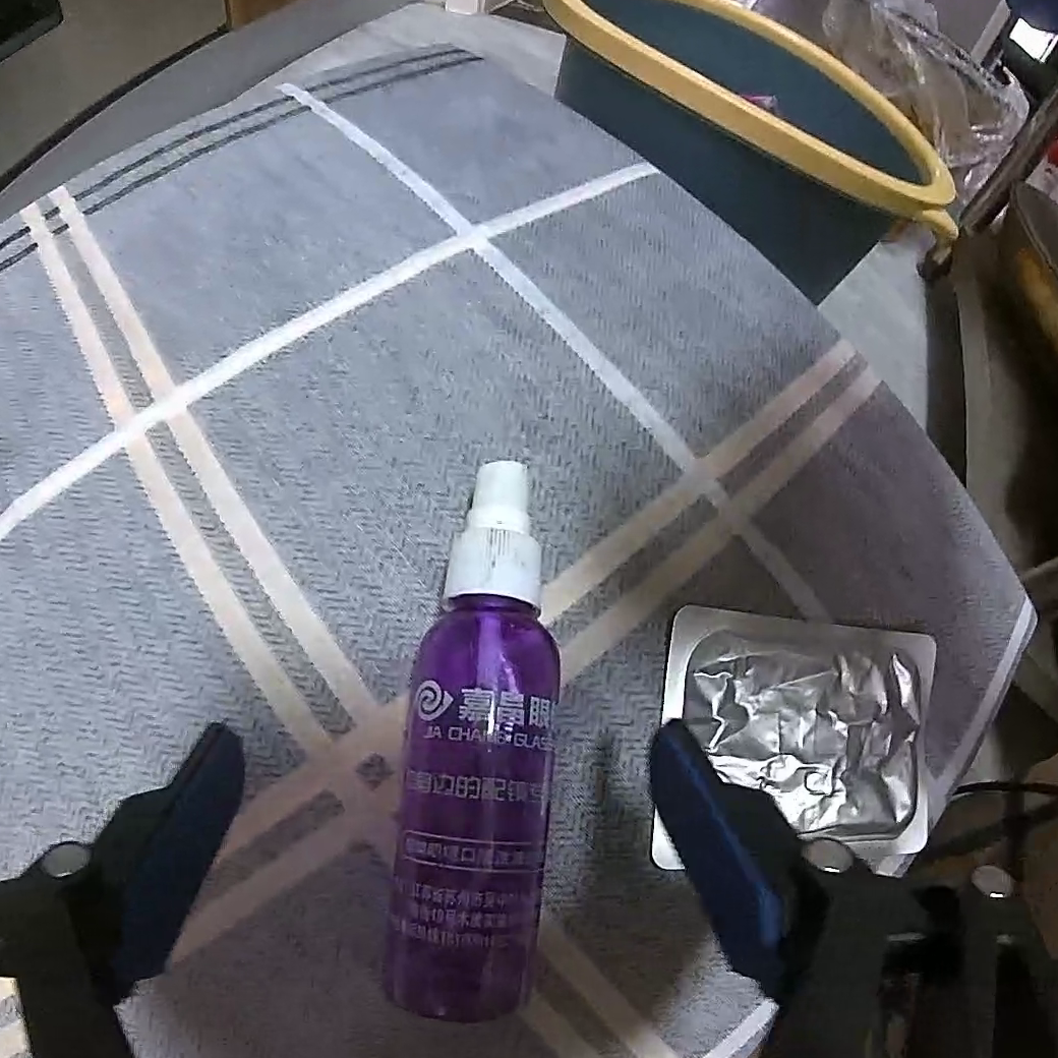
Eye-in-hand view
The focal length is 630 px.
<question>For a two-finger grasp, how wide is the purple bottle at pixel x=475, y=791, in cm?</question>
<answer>3.1cm</answer>
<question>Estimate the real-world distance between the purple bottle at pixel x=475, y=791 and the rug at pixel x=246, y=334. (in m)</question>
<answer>0.147m</answer>
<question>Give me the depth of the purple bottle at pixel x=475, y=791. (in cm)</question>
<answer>11.6cm</answer>
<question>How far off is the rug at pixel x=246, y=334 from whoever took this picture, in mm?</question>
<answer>177mm</answer>
